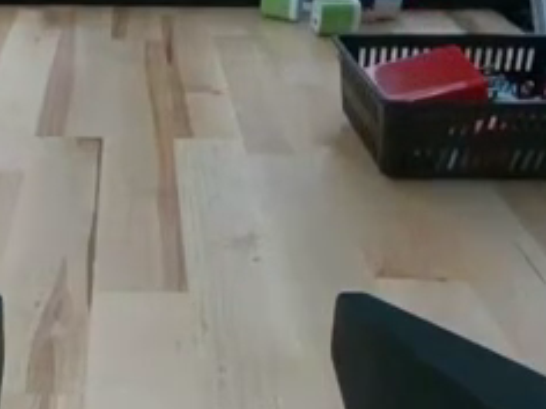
The point at [283, 352] lies at roughly 11.9 inches from the camera.
The point at [223, 40] lies at roughly 24.2 inches from the camera.
The point at [15, 42] lies at roughly 22.3 inches from the camera.
The point at [304, 296] lies at roughly 13.3 inches from the camera.
